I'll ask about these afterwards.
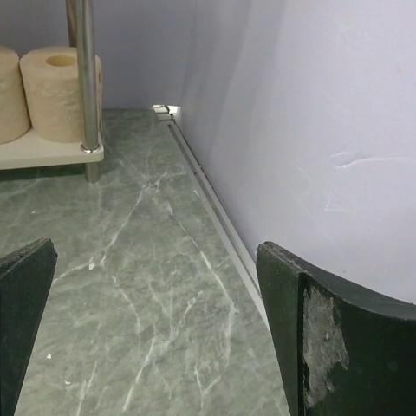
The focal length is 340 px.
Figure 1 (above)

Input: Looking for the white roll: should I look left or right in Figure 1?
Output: left
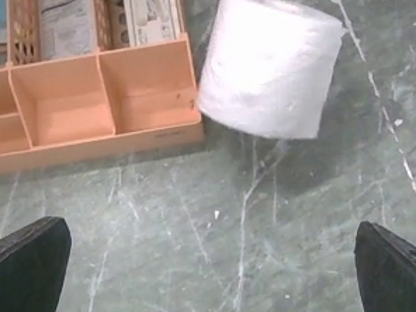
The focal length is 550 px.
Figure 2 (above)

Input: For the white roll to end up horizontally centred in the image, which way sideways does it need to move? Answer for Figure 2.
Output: left
